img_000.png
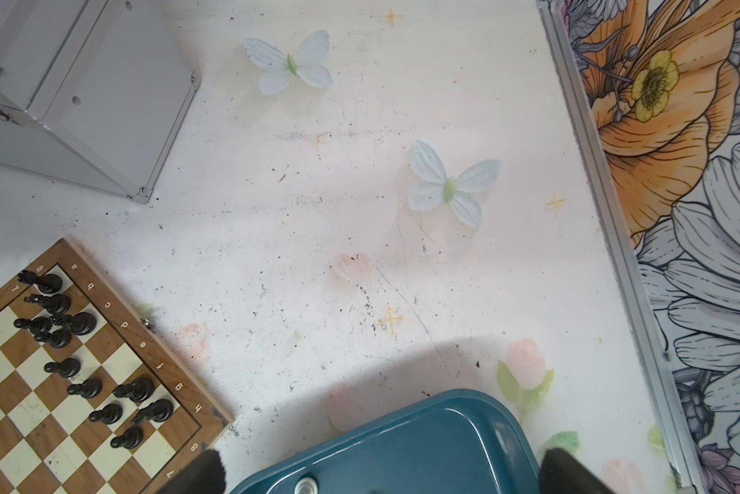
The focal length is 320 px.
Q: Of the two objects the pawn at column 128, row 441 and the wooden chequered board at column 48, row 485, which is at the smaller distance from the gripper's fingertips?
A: The pawn
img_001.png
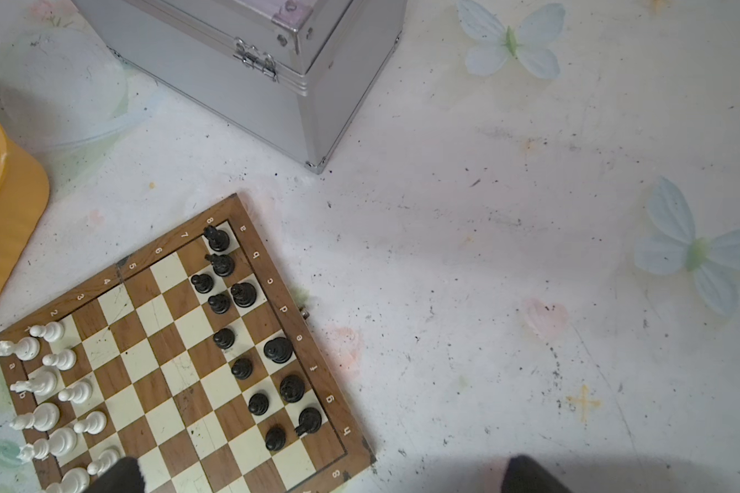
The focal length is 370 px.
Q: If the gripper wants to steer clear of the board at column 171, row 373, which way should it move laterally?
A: Right
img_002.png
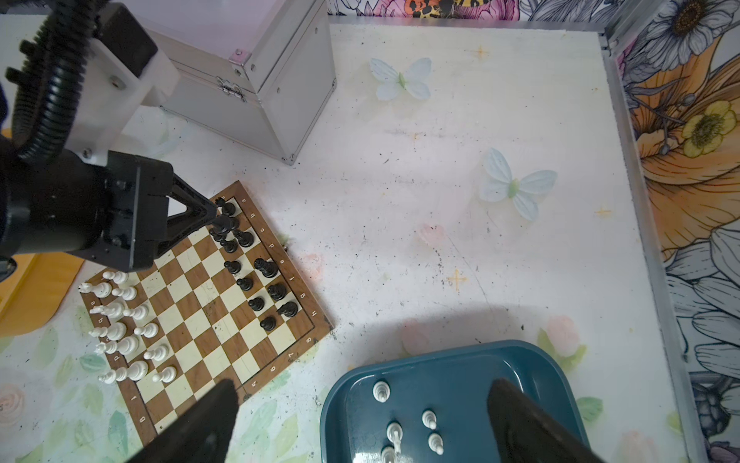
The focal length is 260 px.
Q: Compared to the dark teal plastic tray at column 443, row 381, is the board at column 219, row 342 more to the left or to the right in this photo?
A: Left
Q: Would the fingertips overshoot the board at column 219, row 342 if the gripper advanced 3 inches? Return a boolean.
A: False
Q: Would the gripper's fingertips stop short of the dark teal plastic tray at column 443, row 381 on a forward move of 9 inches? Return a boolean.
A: False
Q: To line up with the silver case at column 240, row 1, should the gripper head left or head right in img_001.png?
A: Left
